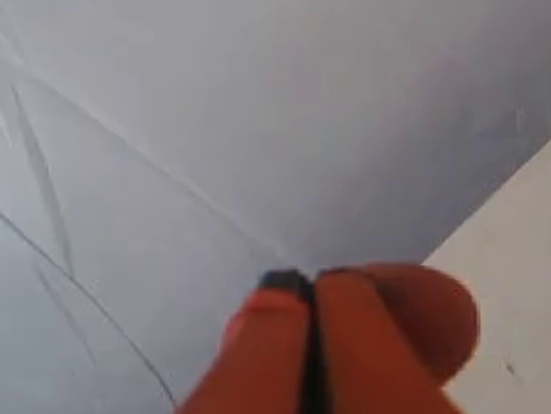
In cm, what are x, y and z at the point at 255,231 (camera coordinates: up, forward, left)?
(-2.2, 85.8, 1.9)

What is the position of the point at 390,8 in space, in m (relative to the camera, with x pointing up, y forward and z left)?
(0.165, 0.747, -0.096)

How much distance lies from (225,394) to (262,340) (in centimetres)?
1.1

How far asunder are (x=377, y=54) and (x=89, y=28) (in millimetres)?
241

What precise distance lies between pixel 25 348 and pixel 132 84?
0.299 metres

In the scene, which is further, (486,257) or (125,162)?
(125,162)

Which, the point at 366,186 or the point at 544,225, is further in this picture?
the point at 366,186

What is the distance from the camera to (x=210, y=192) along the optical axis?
0.835m

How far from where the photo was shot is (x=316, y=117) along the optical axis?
798 mm

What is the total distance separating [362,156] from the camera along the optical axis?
0.821 meters

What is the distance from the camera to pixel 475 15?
0.755 m

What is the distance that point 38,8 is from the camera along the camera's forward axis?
0.734m

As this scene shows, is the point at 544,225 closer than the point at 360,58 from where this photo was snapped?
Yes

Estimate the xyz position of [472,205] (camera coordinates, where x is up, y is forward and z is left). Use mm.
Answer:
(2, 847, -183)

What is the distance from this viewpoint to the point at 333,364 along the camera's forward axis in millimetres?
95

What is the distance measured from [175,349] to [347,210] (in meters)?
0.225

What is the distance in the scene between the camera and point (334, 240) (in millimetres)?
865

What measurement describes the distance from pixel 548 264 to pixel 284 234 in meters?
0.328

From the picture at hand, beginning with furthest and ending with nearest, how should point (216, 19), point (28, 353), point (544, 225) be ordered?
1. point (28, 353)
2. point (216, 19)
3. point (544, 225)

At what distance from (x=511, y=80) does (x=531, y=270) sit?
25.3 cm

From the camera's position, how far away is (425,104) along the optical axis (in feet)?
2.611

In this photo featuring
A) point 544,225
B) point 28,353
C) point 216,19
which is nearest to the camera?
point 544,225

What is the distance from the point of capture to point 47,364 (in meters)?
0.928
